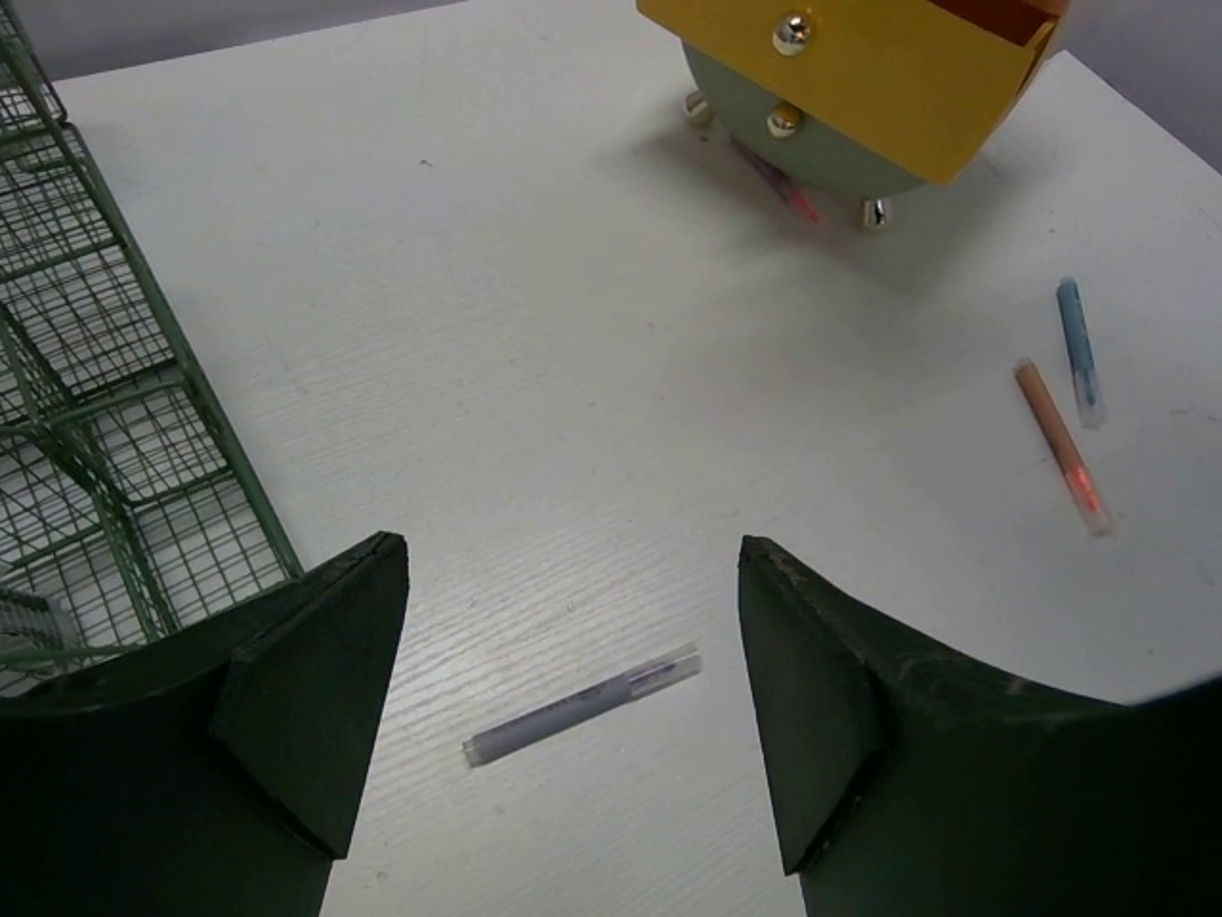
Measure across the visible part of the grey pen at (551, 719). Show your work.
Actual span: about 11.9 cm
Opposite edges: (467, 755), (697, 657)
Span in pixels = sqrt((697 - 467)^2 + (755 - 657)^2) = 250 px
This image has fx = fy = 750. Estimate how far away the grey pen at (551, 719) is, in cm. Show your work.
Depth = focal length * actual span / span in pixels = 750 * 11.9 / 250 = 35.7 cm
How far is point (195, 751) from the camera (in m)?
0.073
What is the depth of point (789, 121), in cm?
46.1
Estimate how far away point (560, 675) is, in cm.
36.1
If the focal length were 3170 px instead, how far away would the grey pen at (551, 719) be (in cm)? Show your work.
Depth = focal length * actual span / span in pixels = 3170 * 11.9 / 250 = 150.9 cm
